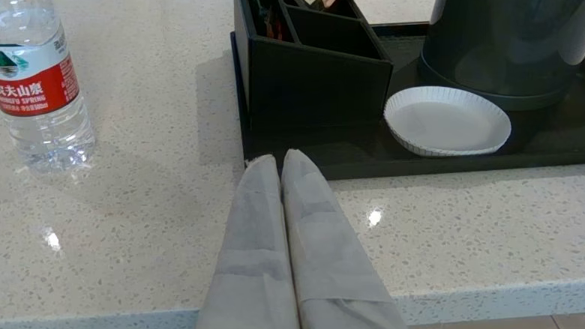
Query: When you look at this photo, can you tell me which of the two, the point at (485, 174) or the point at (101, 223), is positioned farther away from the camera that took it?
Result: point at (485, 174)
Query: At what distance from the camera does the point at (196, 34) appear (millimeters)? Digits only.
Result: 603
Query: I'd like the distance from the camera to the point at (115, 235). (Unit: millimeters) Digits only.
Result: 344
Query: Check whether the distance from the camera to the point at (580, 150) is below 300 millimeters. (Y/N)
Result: N
